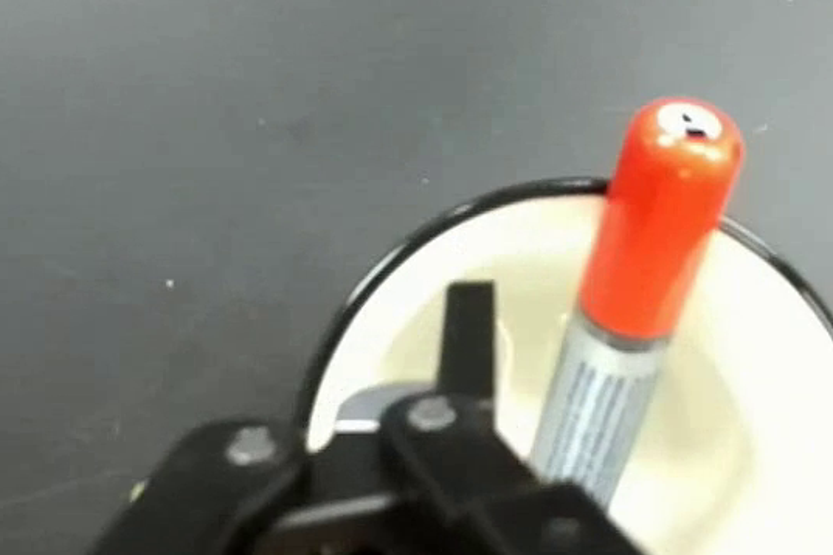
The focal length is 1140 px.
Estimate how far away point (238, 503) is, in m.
0.107
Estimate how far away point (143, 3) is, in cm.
27.2
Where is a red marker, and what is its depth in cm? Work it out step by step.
Location: (641, 296)
Edge pixels: (580, 279), (680, 315)
Apparent size = √((680 - 580)² + (315 - 279)²) = 106 px
Real size ≈ 1.7 cm
Distance = focal length × real size / apparent size = 1140 × 1.7 / 106 = 18.3 cm
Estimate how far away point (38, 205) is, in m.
0.263
